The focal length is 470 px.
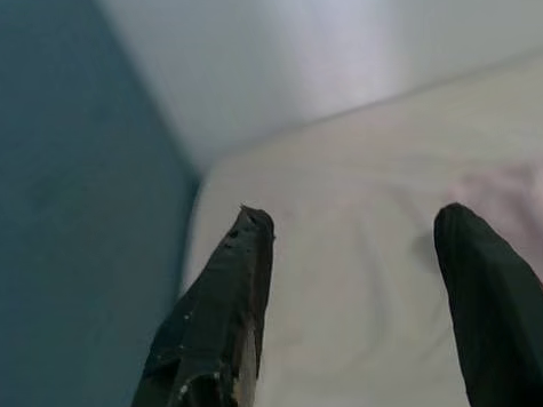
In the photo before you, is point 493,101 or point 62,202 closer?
point 62,202

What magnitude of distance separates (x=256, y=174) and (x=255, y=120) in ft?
0.436

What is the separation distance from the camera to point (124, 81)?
2.634ft

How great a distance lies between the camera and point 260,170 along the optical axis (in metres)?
0.878

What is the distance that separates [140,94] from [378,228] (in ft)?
1.601

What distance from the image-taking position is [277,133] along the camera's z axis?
0.960m

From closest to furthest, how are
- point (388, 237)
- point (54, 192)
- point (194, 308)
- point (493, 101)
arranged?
point (194, 308) < point (54, 192) < point (388, 237) < point (493, 101)

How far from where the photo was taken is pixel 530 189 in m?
0.451

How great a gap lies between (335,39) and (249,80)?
181mm

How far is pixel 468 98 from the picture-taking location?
2.758 ft

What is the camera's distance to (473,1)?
839 mm

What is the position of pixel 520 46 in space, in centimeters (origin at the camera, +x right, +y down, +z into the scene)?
(49.8, -31.4, 88.7)

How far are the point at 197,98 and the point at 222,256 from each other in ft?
2.838

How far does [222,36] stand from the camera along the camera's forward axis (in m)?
0.856

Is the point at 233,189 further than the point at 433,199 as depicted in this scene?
Yes

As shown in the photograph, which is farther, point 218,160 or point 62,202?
point 218,160

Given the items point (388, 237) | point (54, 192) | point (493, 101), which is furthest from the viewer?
point (493, 101)

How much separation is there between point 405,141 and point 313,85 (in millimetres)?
222

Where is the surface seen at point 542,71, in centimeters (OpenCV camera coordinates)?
(50.9, -24.8, 83.3)

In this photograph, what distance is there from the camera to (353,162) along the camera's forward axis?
2.661 feet

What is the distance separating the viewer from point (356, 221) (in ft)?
2.331

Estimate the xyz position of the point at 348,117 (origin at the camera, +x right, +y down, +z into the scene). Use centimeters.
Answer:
(15.3, -17.2, 92.2)

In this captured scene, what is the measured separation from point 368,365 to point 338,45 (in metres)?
0.598
